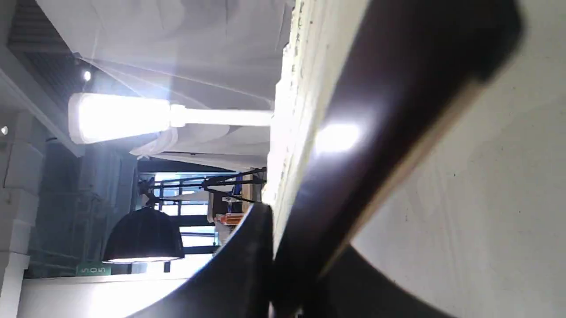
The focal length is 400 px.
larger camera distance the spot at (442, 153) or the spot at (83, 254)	The spot at (83, 254).
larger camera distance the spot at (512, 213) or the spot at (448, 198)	The spot at (448, 198).
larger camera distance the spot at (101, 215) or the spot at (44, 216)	The spot at (101, 215).
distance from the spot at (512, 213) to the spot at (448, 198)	0.10 metres.
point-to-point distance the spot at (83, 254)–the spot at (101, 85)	2.10 metres.
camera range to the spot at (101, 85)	4.98 metres.
